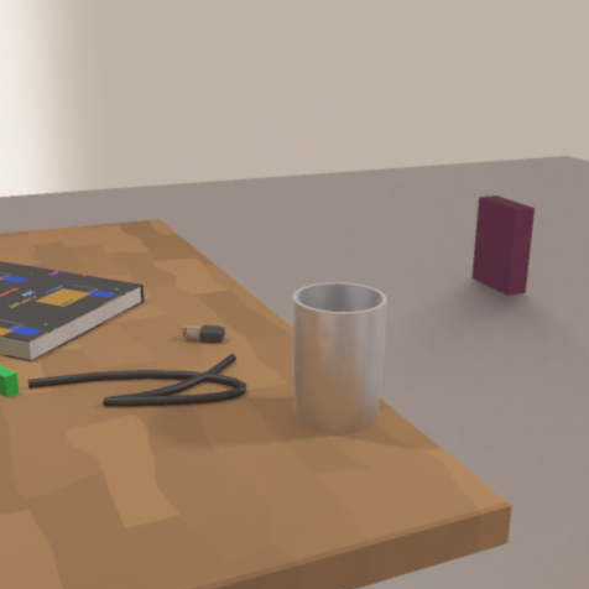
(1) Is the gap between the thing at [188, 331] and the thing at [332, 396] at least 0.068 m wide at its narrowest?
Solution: Yes
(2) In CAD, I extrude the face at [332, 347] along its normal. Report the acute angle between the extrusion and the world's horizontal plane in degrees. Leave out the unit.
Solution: 1
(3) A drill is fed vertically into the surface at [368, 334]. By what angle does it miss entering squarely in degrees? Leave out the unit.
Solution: 89
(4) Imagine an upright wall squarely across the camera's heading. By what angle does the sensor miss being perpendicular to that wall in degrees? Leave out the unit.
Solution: 71
